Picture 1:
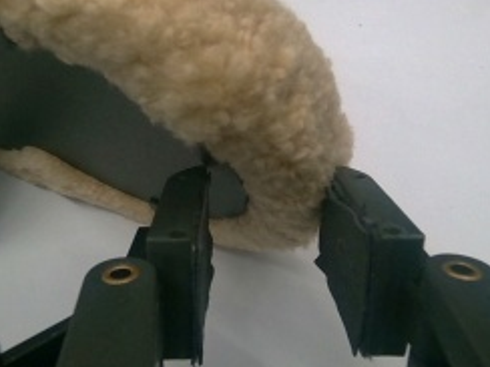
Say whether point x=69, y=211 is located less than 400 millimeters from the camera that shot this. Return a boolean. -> true
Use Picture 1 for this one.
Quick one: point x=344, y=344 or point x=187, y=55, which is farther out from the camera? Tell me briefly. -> Point x=344, y=344.
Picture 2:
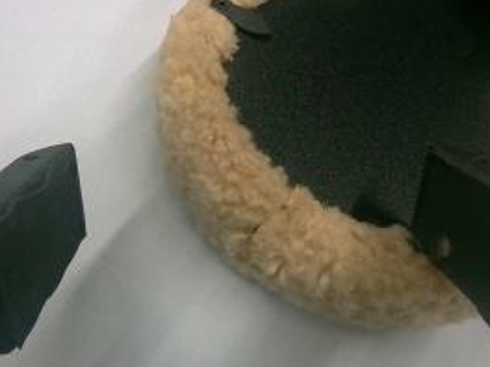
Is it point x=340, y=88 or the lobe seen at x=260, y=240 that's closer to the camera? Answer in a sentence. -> The lobe seen at x=260, y=240 is in front.
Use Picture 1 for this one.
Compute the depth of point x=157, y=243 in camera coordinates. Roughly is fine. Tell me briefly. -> Estimated at 71 millimeters.
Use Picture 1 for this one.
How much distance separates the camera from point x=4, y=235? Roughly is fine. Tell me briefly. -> Depth: 173 millimeters.
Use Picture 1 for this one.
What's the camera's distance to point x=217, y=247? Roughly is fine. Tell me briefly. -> 166 millimeters.
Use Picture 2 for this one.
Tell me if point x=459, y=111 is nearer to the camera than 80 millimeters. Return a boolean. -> false
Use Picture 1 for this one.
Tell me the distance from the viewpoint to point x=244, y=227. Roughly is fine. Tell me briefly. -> About 126 millimeters from the camera.
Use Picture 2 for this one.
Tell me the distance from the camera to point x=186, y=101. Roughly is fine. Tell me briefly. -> Approximately 103 millimeters.
